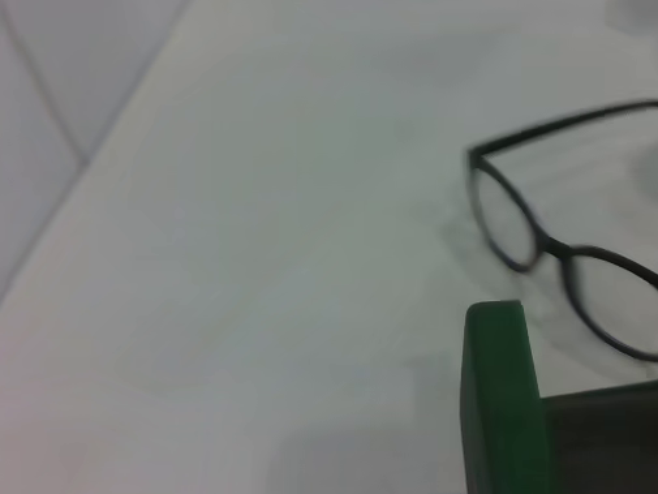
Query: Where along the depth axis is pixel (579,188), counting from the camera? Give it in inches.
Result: approximately 16.7 in
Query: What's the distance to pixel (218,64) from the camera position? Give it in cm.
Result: approximately 59.1 cm
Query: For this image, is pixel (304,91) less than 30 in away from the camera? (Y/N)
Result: Y
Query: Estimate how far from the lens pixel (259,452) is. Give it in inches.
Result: approximately 13.9 in
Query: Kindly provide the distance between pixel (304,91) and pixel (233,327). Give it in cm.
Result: approximately 20.4 cm
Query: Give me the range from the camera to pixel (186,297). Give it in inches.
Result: approximately 16.9 in
